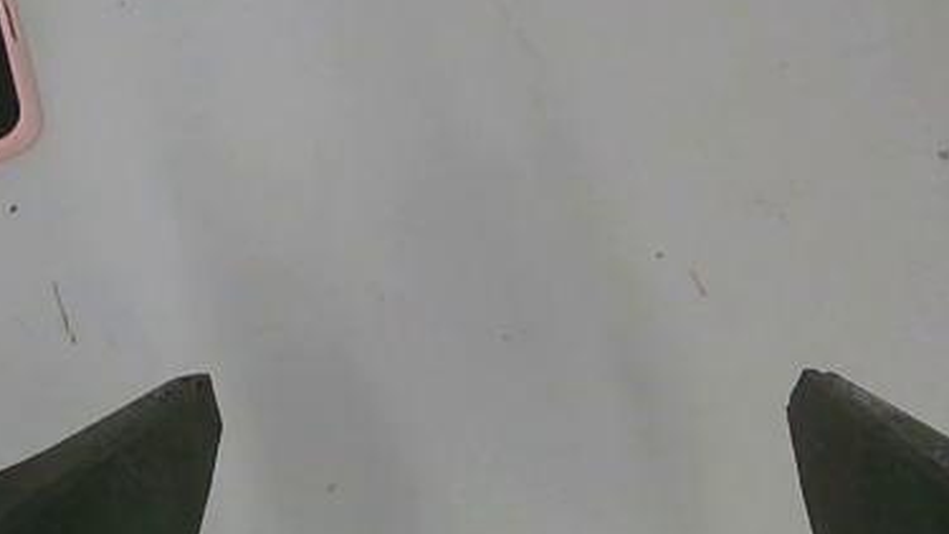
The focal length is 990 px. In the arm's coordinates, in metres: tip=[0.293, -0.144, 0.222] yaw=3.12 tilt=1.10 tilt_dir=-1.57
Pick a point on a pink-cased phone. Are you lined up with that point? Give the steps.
Pink-cased phone: at (18, 140)
Going straight down, the gripper lands at: (546, 446)
Offset right in the image ≈ -0.204 m
Offset up in the image ≈ 0.120 m
Image right, in the arm's axes = (cos(yaw), sin(yaw)) = (cos(3.12), sin(3.12)) = (-1.000, 0.022)
Image up, in the arm's axes = (-sin(yaw), cos(yaw)) = (-0.022, -1.000)
Move = offset right * image right + offset up * image up = -0.204 * (-1.000, 0.022) + 0.120 * (-0.022, -1.000) = (0.201, -0.124) m
Target = tip + move = (0.293, -0.144) + (0.201, -0.124) = (0.494, -0.268) m
Distance to move = sqrt(0.201^2 + (-0.124)^2) = 0.236 m
Lined up (within 0.02 m)? 0.236 >= 0.02, so no
